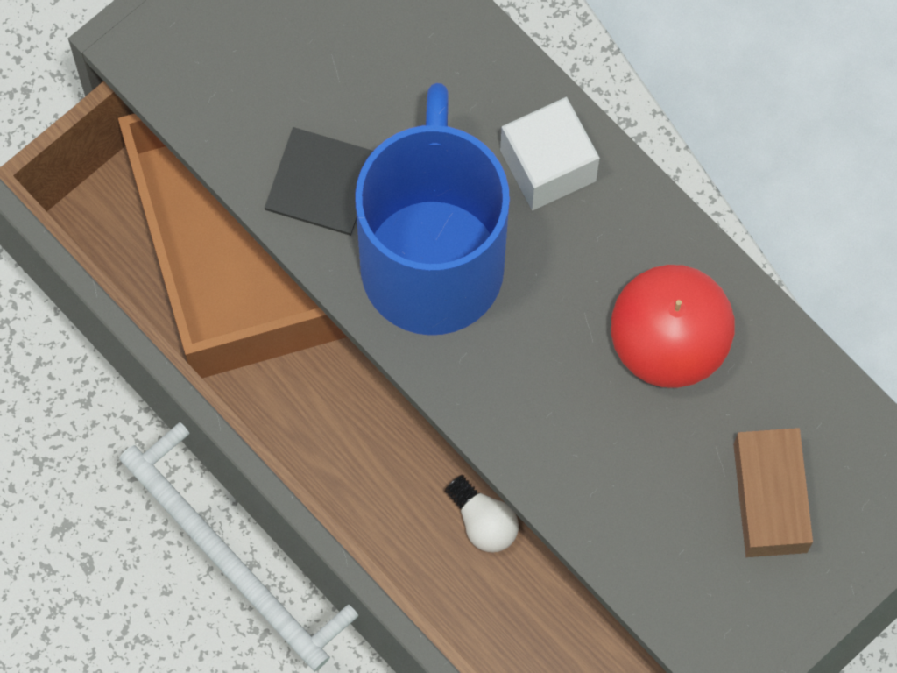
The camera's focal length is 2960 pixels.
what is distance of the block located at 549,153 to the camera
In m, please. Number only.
1.46

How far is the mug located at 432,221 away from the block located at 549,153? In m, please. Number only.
0.07

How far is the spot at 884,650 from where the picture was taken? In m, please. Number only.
1.66

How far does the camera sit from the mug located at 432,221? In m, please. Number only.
1.49

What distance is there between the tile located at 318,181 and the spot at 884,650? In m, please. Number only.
0.43

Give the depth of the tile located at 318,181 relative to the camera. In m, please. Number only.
1.49

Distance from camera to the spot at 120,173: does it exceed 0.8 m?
Yes.

